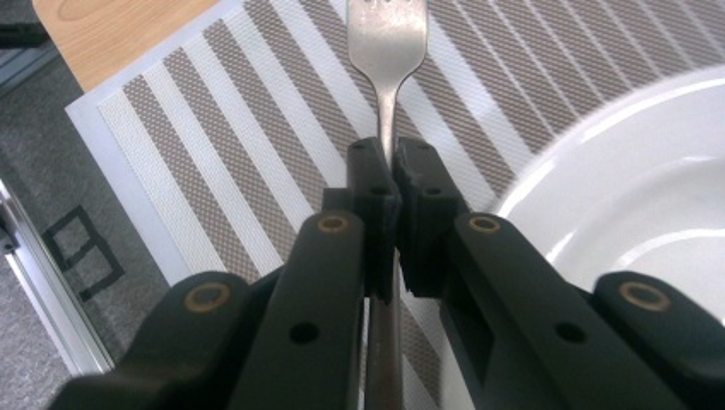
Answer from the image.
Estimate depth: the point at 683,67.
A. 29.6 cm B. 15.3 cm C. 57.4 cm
B
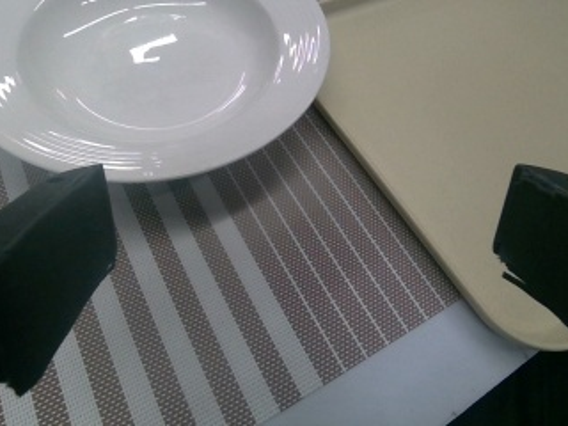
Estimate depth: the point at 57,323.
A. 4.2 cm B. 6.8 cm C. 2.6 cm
B
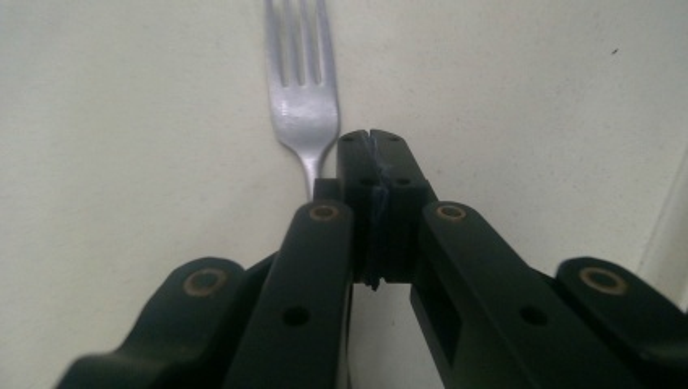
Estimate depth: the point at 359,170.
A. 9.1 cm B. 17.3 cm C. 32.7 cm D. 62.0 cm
A
